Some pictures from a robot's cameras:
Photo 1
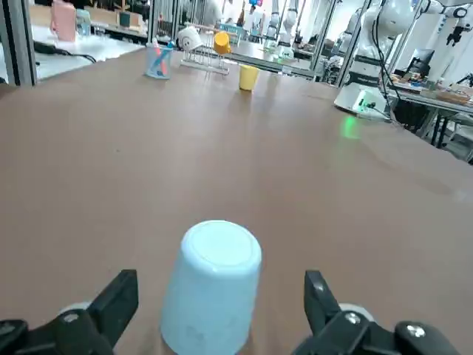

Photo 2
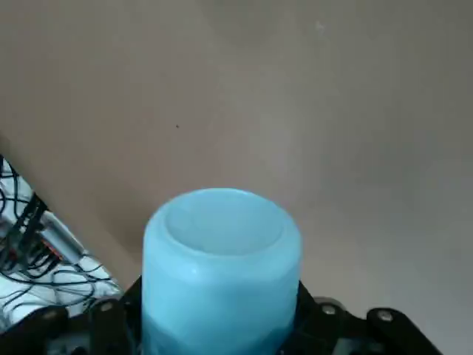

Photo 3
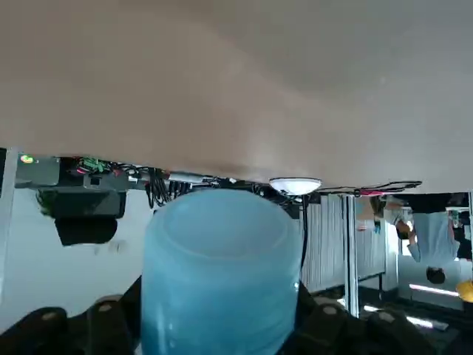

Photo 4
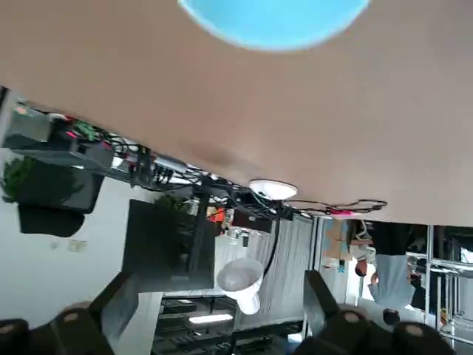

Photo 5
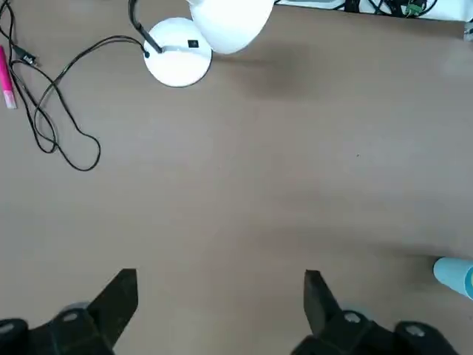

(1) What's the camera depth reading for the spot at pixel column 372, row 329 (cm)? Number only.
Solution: 9.4
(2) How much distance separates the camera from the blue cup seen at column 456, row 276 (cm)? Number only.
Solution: 55.2
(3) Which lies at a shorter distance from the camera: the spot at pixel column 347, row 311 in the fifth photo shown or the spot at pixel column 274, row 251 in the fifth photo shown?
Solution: spot at pixel column 347, row 311 in the fifth photo shown
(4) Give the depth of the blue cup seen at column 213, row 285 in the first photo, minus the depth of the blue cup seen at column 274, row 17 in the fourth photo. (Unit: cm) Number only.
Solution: -3.8
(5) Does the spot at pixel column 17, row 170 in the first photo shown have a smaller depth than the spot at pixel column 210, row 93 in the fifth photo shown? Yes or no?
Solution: Yes.
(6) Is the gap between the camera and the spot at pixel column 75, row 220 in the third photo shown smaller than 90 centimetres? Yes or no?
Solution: No.
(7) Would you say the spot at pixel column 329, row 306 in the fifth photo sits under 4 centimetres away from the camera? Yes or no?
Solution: No.
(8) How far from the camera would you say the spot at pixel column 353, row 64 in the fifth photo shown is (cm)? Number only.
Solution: 60.7
